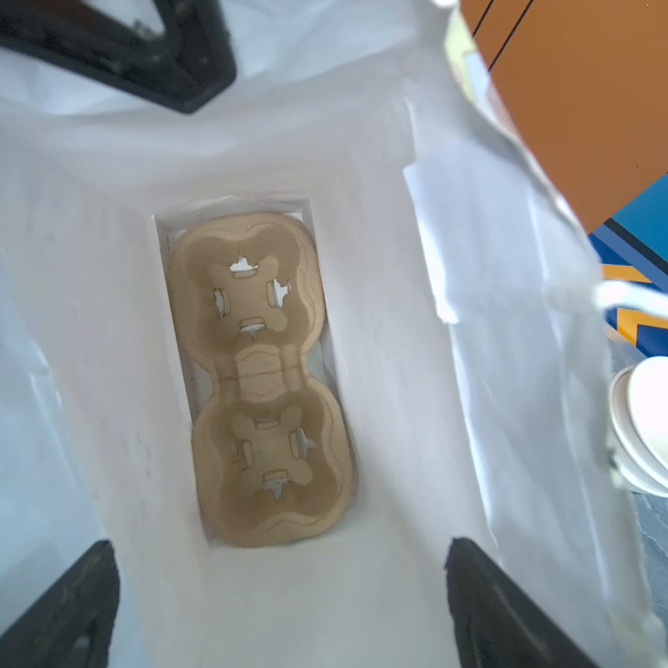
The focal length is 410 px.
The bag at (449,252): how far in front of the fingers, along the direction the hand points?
Approximately 1.6 in.
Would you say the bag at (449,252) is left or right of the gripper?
For the bag at (449,252), it's right.
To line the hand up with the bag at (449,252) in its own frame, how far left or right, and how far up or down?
It's 1.7 in to the right and 2.2 in up in the gripper's frame.
